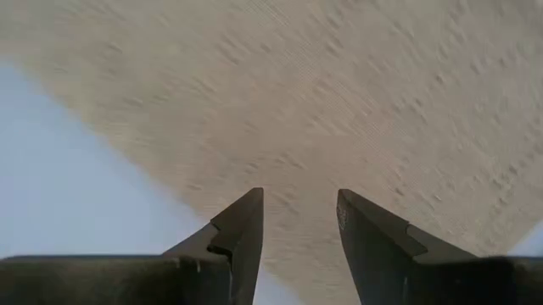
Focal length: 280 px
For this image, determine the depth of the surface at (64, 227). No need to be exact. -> Around 19 cm
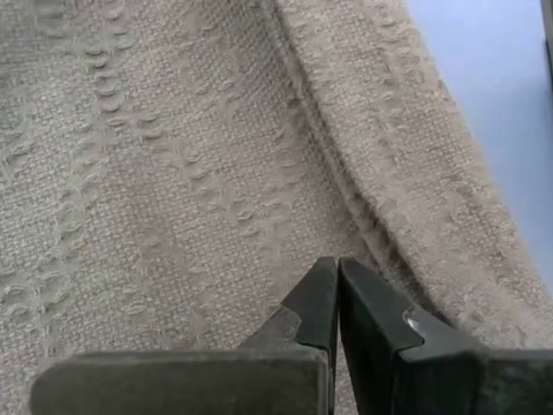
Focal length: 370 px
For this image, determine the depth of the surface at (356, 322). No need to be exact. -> Around 8 cm
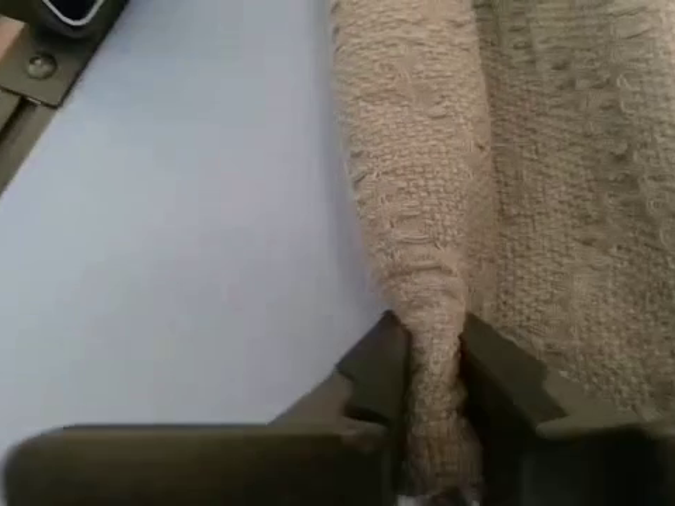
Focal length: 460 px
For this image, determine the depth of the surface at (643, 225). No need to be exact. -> Around 9 cm
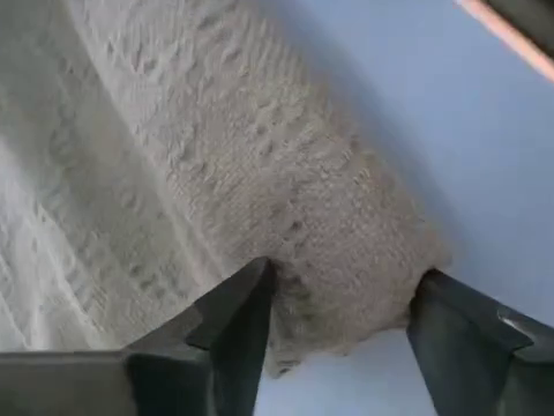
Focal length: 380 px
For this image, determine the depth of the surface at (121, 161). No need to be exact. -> Around 14 cm
